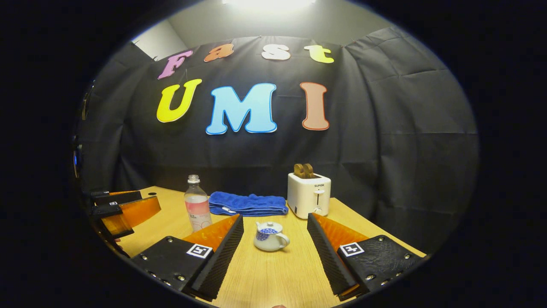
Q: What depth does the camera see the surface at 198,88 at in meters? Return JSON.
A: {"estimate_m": 0.609}
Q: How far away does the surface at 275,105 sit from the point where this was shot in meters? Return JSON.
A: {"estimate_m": 0.642}
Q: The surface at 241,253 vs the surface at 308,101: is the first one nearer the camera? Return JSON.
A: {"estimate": true}
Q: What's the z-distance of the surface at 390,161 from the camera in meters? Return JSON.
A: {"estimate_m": 0.465}
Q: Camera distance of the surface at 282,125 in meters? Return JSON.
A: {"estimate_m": 0.642}
